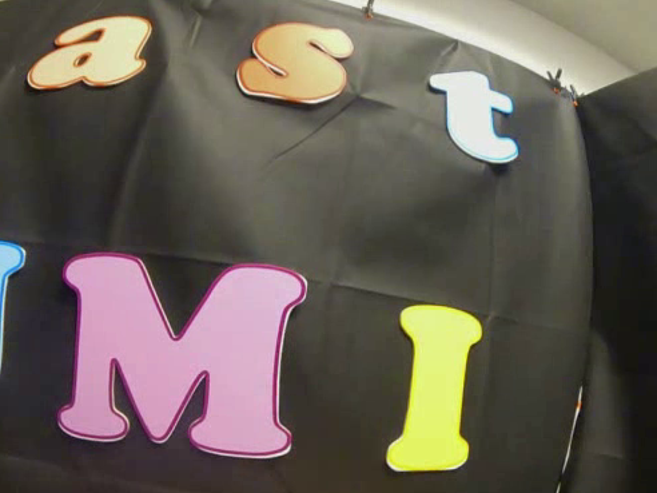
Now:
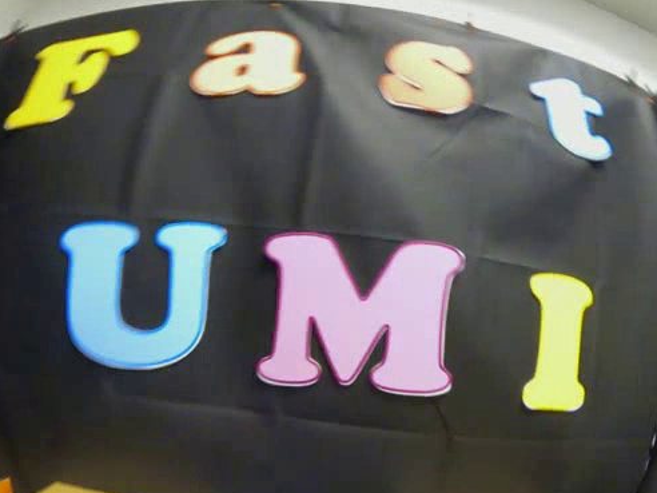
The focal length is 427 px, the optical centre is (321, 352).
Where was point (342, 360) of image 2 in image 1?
[153, 412]
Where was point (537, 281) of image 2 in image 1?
[410, 314]
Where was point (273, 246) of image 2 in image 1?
[72, 270]
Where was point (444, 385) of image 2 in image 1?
[281, 445]
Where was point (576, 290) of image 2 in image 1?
[460, 324]
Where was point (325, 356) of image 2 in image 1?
[132, 406]
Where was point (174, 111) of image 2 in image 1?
[0, 108]
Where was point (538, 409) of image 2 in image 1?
[407, 470]
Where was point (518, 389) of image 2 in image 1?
[382, 447]
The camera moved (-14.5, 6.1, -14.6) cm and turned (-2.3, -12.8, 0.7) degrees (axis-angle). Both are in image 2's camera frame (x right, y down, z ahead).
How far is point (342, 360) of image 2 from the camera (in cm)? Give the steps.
Match in image 1: (153, 412)
Lens distortion: too large to triangulate
Depth ≈ 76.2 cm
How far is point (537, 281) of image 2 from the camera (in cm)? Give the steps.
Match in image 1: (410, 314)
Lens distortion: too large to triangulate
Depth ≈ 75.3 cm
